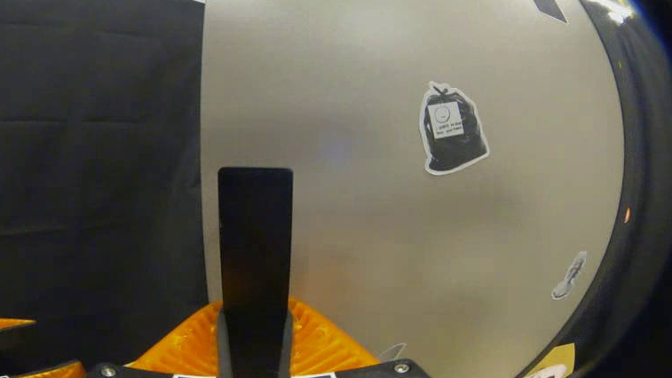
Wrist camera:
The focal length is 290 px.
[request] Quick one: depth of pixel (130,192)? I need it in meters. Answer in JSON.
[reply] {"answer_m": 0.621}
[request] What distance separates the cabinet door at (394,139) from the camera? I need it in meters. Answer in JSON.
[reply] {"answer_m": 0.141}
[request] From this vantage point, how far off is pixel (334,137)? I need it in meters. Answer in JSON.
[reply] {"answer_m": 0.143}
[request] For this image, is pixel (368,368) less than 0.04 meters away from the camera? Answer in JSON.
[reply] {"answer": false}
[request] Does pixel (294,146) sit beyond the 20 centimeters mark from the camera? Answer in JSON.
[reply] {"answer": false}
